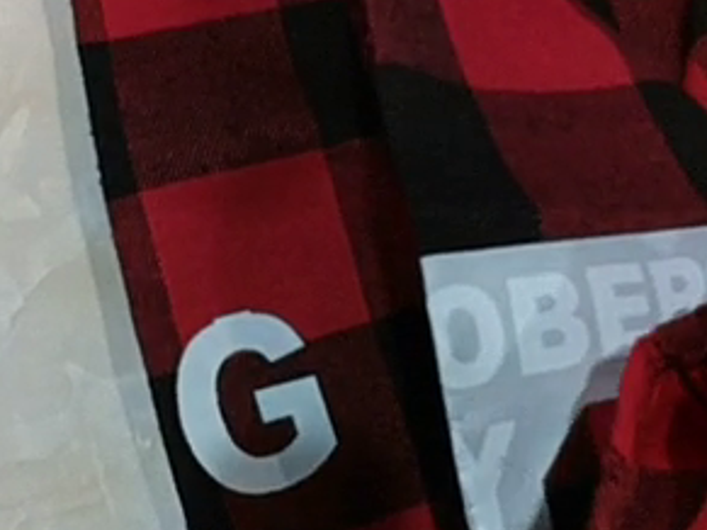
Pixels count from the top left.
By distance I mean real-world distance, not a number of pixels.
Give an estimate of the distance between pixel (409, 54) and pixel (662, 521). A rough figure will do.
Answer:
0.09 metres
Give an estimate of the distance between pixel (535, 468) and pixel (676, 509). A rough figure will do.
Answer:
0.03 metres
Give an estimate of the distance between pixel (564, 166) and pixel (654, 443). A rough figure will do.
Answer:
0.05 metres
